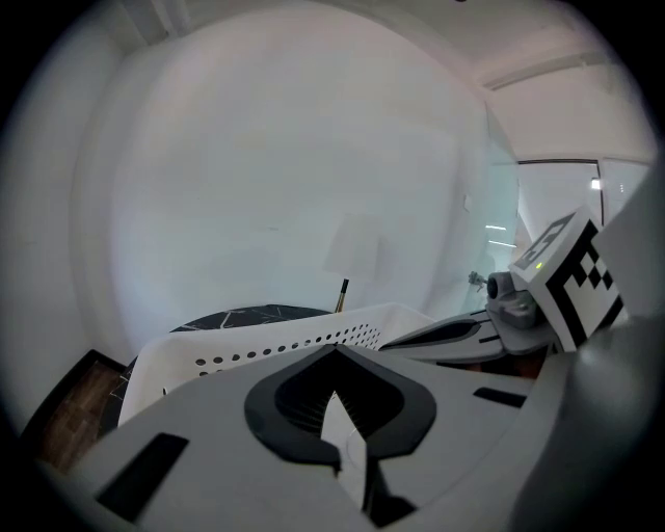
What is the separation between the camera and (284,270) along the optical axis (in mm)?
576

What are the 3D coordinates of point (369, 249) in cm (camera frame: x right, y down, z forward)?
(10.3, -4.7, 43.3)

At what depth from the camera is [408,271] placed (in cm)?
74.8

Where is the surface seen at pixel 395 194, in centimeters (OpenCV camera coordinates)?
(27.3, -31.4, 62.3)

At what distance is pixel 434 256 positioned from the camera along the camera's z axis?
78.2 centimetres

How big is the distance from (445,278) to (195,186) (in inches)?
51.71

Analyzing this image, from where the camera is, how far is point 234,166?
43.3 cm

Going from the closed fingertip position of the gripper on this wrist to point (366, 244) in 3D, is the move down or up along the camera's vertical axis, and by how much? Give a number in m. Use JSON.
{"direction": "up", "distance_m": 0.115}

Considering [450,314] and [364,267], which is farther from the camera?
[450,314]

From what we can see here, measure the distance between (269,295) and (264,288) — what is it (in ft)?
0.117

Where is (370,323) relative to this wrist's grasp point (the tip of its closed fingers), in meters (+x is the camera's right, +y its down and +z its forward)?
(0.057, 0.045, 0.149)

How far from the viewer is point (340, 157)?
0.522 meters

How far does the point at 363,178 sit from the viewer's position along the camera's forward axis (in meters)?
0.567

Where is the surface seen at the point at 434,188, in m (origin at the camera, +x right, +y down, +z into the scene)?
(0.524, -0.403, 0.675)

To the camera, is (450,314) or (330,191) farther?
(450,314)

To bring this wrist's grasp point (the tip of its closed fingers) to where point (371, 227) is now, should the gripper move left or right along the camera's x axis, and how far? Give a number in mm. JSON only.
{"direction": "right", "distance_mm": 99}

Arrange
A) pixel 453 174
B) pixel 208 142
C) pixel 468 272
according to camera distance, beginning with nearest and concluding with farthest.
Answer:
pixel 208 142
pixel 453 174
pixel 468 272

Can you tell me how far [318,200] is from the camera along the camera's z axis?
0.545 metres

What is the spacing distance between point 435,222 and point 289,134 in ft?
2.589

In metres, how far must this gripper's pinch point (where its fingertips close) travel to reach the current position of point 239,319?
0.471

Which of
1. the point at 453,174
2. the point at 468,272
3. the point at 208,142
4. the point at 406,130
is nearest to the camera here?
the point at 208,142

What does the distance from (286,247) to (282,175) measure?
26.0 cm

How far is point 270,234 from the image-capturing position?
529 mm

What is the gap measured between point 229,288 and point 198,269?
13.6 centimetres

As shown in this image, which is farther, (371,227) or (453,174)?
(453,174)

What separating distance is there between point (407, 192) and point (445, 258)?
1.533 feet

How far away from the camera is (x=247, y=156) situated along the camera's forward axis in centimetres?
43.6
